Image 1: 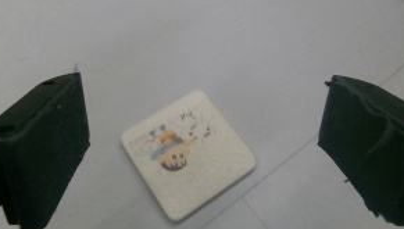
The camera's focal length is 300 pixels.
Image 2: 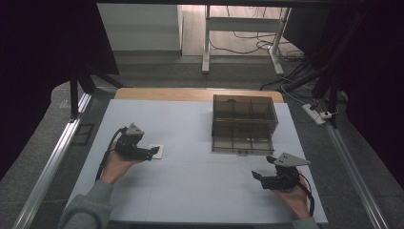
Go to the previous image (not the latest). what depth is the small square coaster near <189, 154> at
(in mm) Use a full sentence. Measured from the camera, the small square coaster near <189, 154> is 163 mm away.
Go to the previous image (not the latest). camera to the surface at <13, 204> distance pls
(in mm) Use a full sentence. The range from the camera to the surface at <13, 204> is 69 mm.
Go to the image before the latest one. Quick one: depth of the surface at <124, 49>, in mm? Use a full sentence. Seen from the camera, the surface at <124, 49> lies at a depth of 196 mm.
